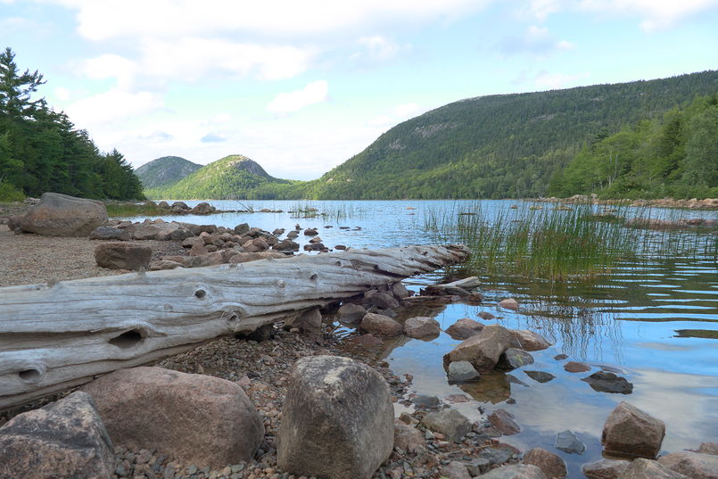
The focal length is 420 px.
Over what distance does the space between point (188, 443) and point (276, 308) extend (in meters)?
2.26

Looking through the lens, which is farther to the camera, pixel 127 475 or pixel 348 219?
pixel 348 219

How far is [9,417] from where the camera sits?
9.42 feet

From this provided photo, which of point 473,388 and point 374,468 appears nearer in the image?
point 374,468

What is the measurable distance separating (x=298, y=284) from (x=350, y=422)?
290 centimetres

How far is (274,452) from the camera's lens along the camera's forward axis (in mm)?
2613

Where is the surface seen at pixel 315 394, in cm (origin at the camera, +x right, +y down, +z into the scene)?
(-23, 84, 231)

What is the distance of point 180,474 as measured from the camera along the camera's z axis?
236 cm

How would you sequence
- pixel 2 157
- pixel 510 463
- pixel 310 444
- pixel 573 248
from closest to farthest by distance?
pixel 310 444, pixel 510 463, pixel 573 248, pixel 2 157

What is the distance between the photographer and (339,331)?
565cm

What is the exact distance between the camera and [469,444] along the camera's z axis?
2942 millimetres

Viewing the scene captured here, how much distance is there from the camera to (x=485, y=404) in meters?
3.56

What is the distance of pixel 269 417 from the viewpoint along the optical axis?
9.86ft

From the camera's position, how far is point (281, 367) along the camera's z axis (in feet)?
13.4

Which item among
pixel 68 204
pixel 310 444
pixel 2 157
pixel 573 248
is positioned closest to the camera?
pixel 310 444

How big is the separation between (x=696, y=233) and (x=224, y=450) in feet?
51.8

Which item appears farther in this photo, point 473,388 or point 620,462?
point 473,388

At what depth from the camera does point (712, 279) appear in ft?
25.1

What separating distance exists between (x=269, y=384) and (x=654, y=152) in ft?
201

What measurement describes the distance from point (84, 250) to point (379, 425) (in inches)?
402

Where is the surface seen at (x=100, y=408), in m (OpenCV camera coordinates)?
(-1.58, 1.03, 2.65)

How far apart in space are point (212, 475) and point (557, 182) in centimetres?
5258

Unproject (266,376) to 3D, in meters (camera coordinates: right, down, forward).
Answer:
(-0.82, 1.22, 3.83)
